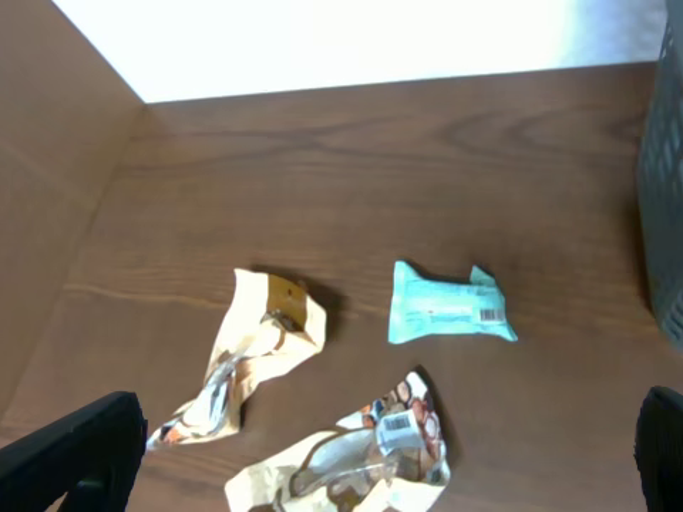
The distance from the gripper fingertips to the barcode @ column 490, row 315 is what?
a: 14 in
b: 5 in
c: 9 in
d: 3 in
a: 14 in
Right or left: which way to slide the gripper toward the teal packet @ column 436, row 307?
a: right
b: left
a: right
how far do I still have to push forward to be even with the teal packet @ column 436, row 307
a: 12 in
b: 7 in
a: 12 in
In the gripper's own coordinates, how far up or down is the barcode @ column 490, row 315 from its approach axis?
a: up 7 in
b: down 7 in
b: down 7 in
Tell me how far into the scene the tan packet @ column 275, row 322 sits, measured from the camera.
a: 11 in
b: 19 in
b: 19 in
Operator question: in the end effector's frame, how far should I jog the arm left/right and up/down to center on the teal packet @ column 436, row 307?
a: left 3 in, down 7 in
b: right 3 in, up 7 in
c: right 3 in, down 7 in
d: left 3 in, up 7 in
c: right 3 in, down 7 in
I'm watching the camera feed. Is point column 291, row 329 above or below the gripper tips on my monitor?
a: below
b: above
b: above
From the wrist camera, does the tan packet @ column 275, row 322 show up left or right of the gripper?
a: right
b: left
b: left
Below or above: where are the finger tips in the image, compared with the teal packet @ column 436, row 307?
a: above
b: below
b: below
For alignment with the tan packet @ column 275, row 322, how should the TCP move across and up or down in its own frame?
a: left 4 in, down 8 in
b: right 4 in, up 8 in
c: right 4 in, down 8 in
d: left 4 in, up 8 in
a: left 4 in, down 8 in
